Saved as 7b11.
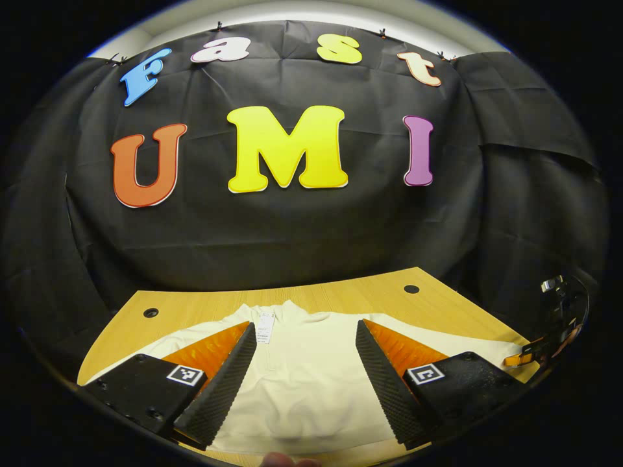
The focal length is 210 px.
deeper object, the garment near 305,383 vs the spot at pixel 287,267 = the spot at pixel 287,267
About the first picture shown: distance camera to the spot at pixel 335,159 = 22.3 inches
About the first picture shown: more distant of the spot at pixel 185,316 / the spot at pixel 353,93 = the spot at pixel 353,93
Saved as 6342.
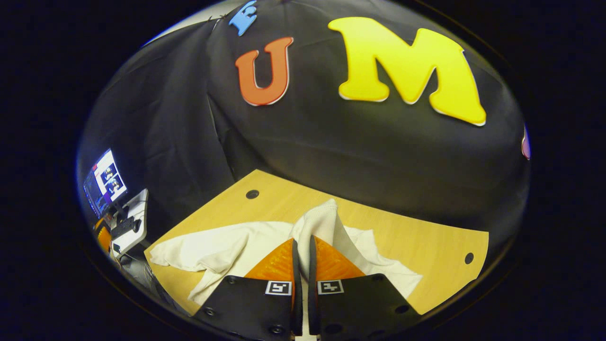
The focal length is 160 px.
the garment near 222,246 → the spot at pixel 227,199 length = 10.0 inches
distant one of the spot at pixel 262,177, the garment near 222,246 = the spot at pixel 262,177
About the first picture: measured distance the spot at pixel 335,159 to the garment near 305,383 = 24.6 inches
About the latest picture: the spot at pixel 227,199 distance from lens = 22.2 inches
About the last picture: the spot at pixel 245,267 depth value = 11.9 inches
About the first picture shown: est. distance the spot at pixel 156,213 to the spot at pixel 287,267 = 18.1 inches
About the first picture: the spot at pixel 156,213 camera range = 19.7 inches
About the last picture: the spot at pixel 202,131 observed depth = 28.1 inches
